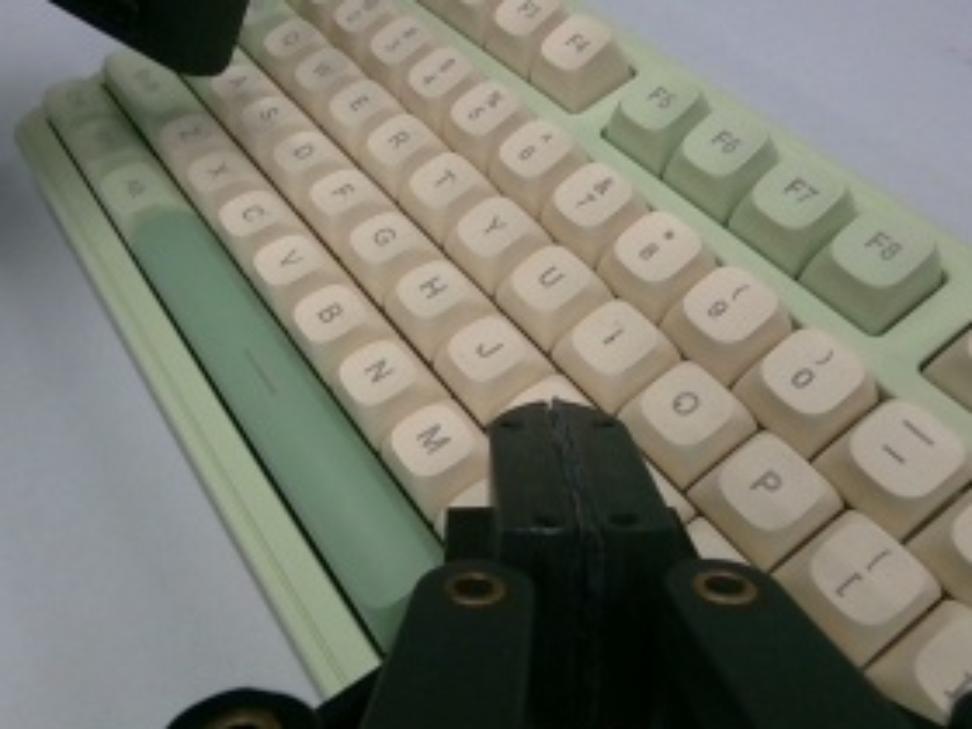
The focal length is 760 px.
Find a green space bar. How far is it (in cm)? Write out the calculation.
Location: (376, 543)
Edges: (252, 441), (324, 393)
Size in the image = sqrt((324 - 252)^2 + (441 - 393)^2) = 87 px
Real size ≈ 1.6 cm
Depth = focal length * real size / size in the image = 760 * 1.6 / 87 = 14.0 cm
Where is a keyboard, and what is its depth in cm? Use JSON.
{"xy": [432, 223], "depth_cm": 16.5}
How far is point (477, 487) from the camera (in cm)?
12.9
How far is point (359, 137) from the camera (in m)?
0.182
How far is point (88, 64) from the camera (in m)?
0.268
